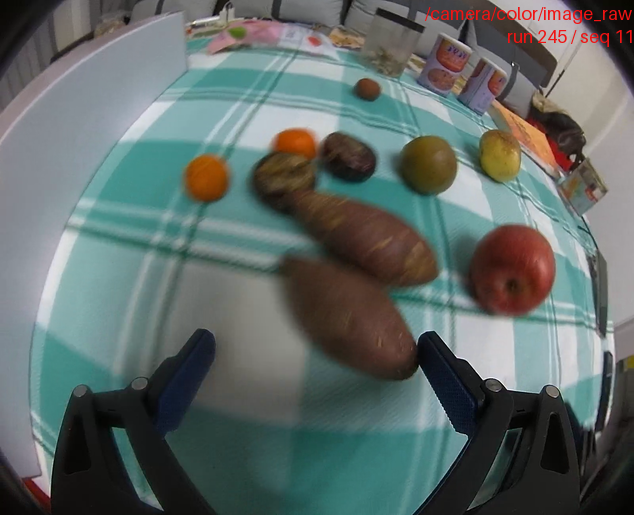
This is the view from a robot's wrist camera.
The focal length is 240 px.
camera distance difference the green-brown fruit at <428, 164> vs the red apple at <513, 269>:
42 millimeters
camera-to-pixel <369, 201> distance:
169 millimeters
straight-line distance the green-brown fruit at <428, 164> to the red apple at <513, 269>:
96 millimeters
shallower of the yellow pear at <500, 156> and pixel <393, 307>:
pixel <393, 307>
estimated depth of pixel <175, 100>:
193 millimeters
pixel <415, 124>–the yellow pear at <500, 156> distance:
108 millimeters
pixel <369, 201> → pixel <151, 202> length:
156 millimeters
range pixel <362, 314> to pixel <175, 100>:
280 millimeters
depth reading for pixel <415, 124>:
239 millimeters
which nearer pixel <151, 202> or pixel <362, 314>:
pixel <362, 314>
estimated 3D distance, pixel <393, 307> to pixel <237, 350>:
78 millimeters
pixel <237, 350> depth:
114 millimeters
